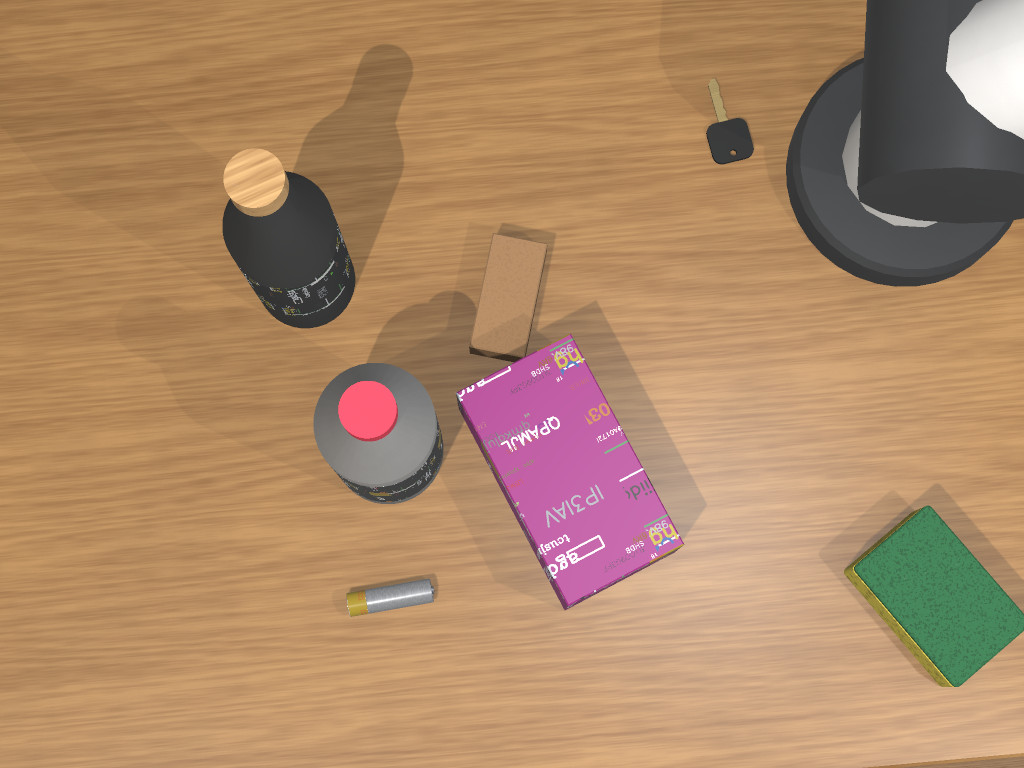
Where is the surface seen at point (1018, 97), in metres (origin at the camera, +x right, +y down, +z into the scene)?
(0.244, -0.138, 0.891)

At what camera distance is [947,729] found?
1085 millimetres

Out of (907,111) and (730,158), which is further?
(730,158)

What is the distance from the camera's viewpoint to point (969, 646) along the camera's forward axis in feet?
3.456

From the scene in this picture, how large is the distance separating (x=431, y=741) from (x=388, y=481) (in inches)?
7.19

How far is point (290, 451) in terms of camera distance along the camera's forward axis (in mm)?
1111

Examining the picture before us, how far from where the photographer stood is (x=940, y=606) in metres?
1.057

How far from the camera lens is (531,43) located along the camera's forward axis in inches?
45.36

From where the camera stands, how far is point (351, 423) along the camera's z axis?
3.111 ft

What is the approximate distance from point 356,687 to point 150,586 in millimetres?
137

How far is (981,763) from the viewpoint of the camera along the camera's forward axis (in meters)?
1.793

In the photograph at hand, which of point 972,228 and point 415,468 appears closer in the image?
point 415,468

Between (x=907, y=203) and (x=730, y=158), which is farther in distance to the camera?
(x=730, y=158)

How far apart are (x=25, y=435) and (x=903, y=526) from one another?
52.3 centimetres

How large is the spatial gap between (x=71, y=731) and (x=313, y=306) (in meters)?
0.288

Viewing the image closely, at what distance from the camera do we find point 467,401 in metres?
1.049

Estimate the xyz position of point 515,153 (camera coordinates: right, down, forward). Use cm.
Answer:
(0.2, -14.2, 114.1)
